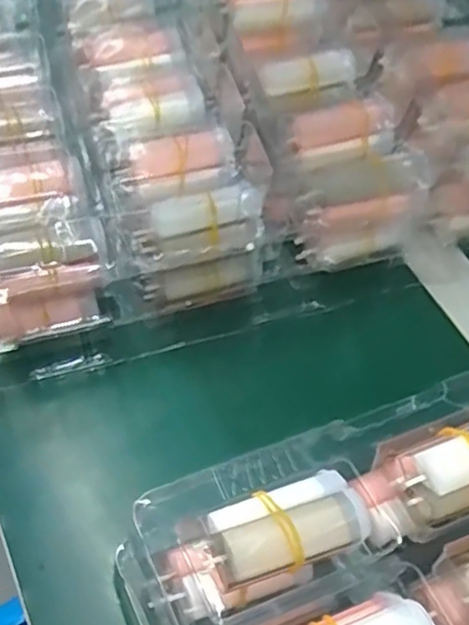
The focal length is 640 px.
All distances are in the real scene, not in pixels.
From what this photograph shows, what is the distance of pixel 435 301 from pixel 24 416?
0.267 m

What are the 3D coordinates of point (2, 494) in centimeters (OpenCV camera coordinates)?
(-12.2, 9.6, 31.4)

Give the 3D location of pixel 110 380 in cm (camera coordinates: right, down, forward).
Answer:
(-7.3, 4.2, 36.6)

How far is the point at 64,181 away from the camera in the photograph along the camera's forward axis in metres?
0.360

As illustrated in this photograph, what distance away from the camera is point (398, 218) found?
40.9 centimetres

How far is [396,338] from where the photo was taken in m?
0.438

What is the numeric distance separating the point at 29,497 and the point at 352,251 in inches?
9.37

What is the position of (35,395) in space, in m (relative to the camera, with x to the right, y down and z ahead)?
(-0.113, 0.049, 0.353)

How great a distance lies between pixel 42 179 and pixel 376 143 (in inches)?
7.91

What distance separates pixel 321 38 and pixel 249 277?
7.23 inches

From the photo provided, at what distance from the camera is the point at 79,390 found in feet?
1.189

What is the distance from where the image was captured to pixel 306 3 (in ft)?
1.516

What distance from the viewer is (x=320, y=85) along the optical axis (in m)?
0.452

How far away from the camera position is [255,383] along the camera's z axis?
1.351 ft

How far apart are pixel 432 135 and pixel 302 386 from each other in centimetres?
16.5

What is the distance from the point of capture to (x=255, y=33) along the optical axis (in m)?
0.466

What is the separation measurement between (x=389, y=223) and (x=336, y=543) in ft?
0.712

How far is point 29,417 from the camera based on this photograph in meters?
0.346
